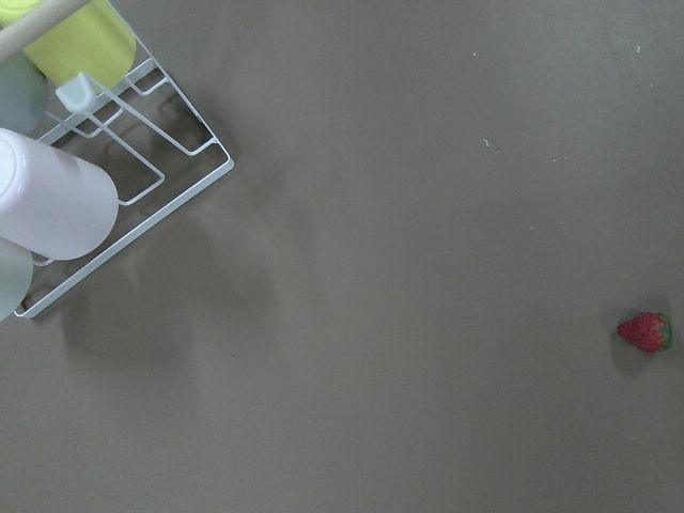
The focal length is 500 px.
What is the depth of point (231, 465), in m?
0.400
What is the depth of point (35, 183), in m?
0.293
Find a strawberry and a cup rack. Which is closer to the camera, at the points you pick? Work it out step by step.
Strawberry: at (647, 331), depth ≈ 37.3 cm
Cup rack: at (179, 146), depth ≈ 42.4 cm
Depths: 37.3 < 42.4
Closer to the camera: strawberry
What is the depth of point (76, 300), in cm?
43.6
